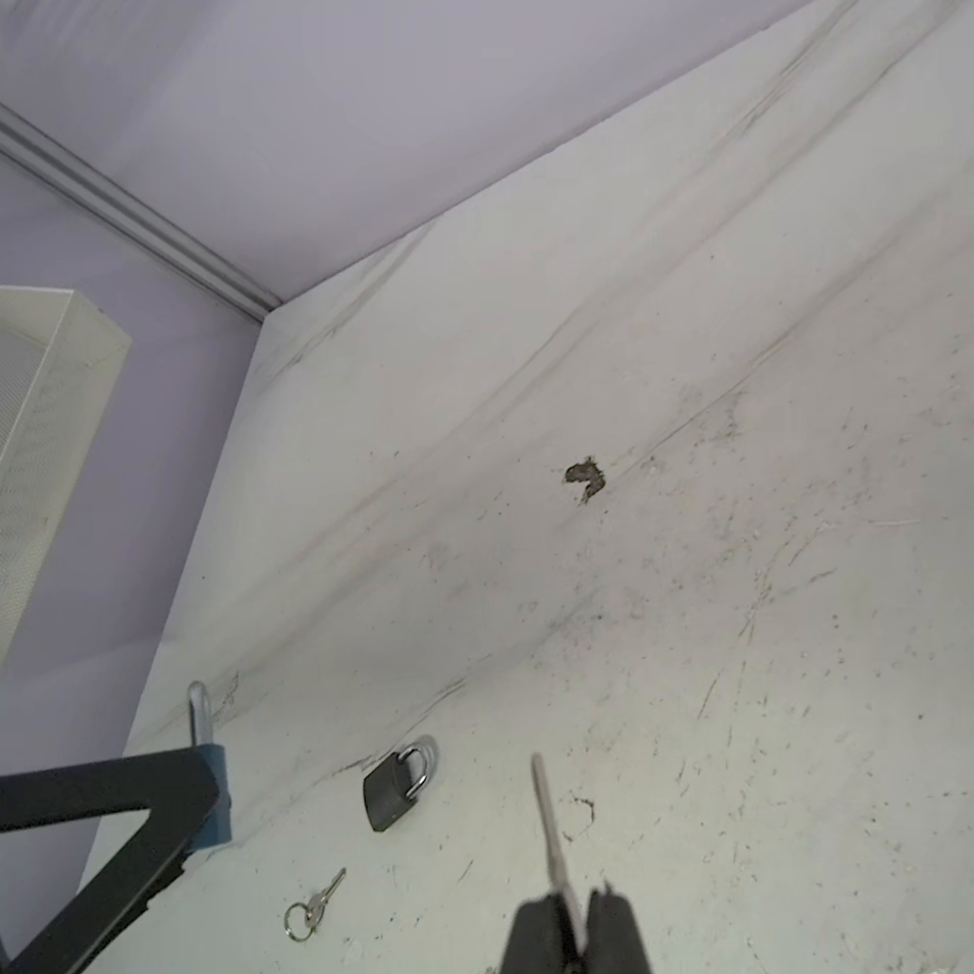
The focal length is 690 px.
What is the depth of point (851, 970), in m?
0.23
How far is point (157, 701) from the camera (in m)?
0.64
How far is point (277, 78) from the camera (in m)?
0.56
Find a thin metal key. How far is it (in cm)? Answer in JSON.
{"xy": [310, 907], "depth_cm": 41.4}
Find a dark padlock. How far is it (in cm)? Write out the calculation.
Location: (406, 771)
Opposite edges: (365, 810), (436, 749)
Size in the image = √((436 − 365)² + (810 − 749)²) = 94 px
True size ≈ 5.3 cm
Distance = focal length × true size / size in the image = 690 × 5.3 / 94 = 38.9 cm
